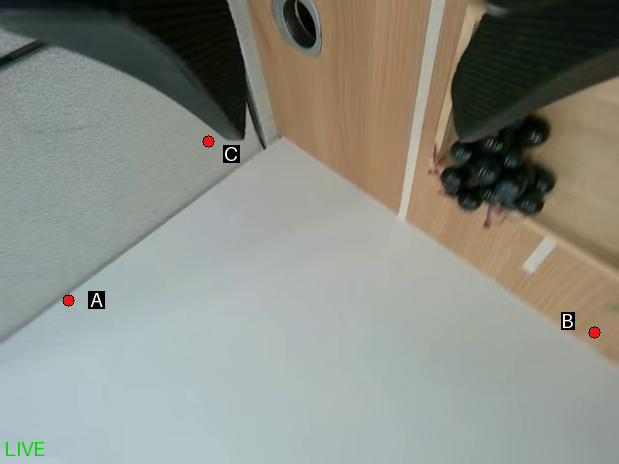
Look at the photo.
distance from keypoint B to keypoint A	64.5 cm
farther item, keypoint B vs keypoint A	keypoint A
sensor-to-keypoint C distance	56.1 cm
